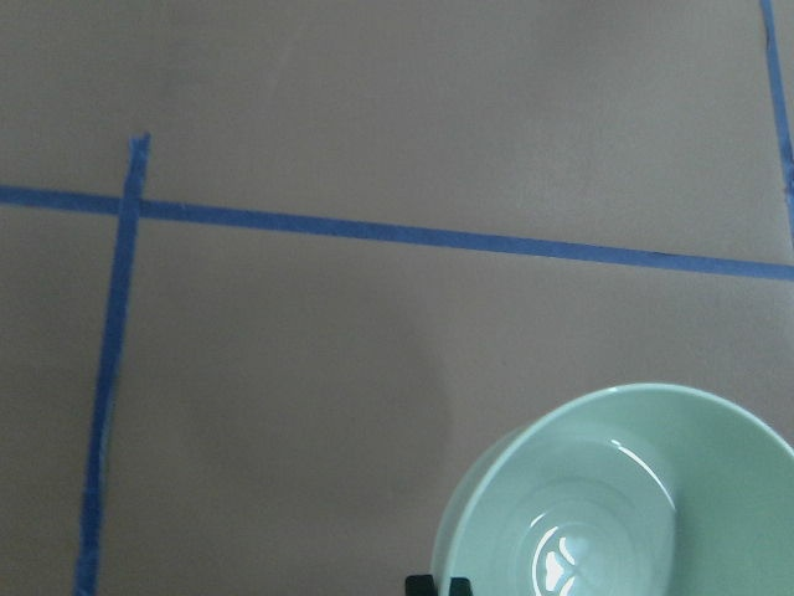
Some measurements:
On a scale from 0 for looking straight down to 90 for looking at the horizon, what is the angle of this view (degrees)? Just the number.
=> 16
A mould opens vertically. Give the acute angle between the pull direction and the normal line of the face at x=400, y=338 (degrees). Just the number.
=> 0
